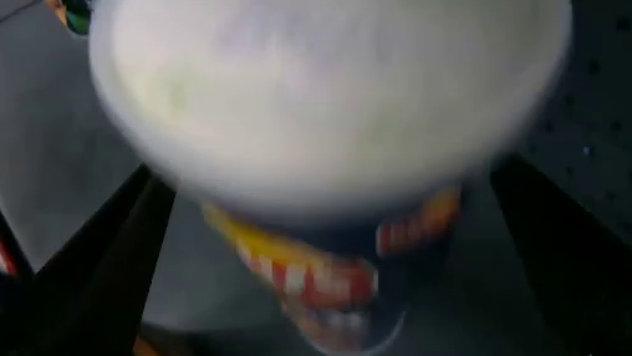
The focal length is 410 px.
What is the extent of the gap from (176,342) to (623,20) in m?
0.26

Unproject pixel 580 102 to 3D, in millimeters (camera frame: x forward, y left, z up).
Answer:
(222, -140, 40)

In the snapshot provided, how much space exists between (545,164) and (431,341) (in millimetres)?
134

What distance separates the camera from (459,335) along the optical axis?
8.69 inches

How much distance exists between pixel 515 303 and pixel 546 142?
9.8cm

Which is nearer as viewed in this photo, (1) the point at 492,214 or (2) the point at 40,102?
(1) the point at 492,214

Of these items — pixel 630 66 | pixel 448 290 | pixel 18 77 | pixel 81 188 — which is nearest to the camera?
pixel 630 66

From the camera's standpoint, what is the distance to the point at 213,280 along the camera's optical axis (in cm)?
24.7

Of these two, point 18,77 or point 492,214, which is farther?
point 18,77

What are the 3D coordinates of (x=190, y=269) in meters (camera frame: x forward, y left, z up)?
(0.252, 0.078, -0.057)

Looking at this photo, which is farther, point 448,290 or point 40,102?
point 40,102

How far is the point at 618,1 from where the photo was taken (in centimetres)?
18.1

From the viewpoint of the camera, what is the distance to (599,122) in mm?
222

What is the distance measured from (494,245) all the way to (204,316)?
17.5 centimetres

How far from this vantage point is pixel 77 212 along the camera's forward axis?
27.8cm

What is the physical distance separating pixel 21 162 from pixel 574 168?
1.262 feet

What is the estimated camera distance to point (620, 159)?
0.23 meters

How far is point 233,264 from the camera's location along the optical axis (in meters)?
0.25

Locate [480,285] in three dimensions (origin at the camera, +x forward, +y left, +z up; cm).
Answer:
(23.3, -9.2, -6.1)

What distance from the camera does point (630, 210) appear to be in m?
0.24

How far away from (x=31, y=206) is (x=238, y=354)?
0.19m

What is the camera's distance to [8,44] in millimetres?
379

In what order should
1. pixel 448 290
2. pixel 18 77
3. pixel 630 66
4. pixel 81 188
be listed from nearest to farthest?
pixel 630 66, pixel 448 290, pixel 81 188, pixel 18 77
